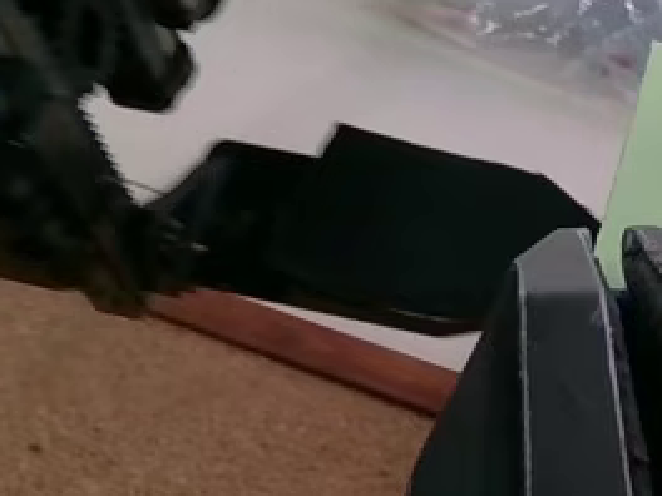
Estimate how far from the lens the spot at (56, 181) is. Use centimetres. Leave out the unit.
11.8
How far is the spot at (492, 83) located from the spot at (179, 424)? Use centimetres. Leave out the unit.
26.2
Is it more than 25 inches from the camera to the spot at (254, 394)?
No
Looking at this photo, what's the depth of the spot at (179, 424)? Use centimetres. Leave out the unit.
26.6
